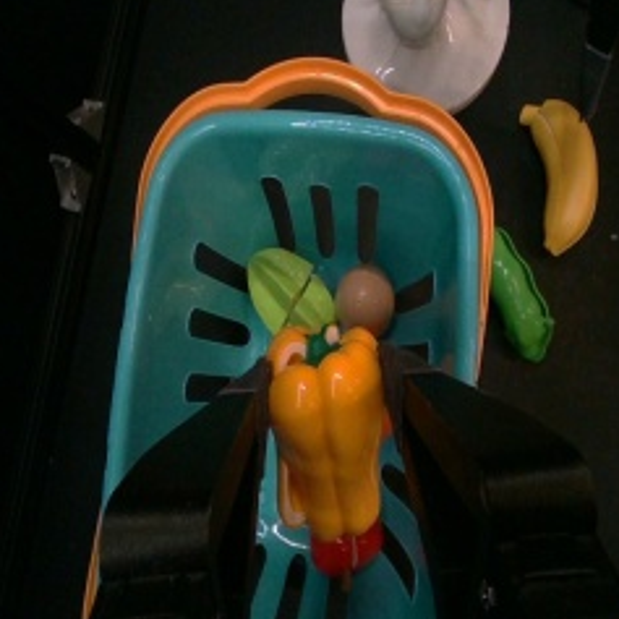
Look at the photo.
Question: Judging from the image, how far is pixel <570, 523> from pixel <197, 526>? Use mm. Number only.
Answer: 65

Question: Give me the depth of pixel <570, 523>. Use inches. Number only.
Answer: 2.8

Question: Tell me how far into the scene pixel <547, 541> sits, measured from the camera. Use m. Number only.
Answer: 0.070

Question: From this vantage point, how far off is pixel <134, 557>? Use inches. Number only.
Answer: 2.7

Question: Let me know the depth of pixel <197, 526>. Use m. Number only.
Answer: 0.070

